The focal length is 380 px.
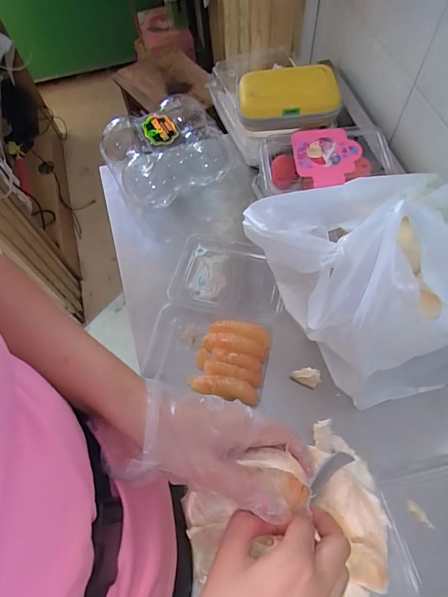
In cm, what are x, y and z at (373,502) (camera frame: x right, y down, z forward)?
(17.3, 23.7, 44.1)

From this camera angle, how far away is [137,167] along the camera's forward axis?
672 millimetres

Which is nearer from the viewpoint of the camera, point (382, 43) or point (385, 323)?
point (385, 323)

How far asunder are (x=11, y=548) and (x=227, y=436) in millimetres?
150

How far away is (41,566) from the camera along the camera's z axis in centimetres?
20.6

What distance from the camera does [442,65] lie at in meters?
0.470

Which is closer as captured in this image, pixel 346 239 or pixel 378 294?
pixel 378 294

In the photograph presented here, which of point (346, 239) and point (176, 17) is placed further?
point (176, 17)

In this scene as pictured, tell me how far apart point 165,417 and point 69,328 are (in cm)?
11.8

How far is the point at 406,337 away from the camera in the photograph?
13.05 inches

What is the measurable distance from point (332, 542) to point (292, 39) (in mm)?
840

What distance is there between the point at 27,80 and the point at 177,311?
1.637m

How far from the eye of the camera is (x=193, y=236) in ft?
2.026

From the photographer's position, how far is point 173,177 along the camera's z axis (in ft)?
2.143

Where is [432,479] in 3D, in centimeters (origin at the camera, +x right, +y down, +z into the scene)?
(25.4, 22.0, 46.1)

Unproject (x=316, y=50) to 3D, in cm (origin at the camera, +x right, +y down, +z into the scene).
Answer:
(18.9, -50.7, 77.6)

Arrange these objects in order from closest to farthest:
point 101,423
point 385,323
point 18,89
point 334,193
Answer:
1. point 385,323
2. point 101,423
3. point 334,193
4. point 18,89

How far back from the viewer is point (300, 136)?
524 mm

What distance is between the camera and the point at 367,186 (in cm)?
39.8

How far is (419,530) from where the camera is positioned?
0.435m

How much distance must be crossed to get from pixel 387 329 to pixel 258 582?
0.674ft

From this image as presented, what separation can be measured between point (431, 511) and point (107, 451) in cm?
38.3

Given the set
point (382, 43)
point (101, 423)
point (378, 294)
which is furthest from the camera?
point (382, 43)
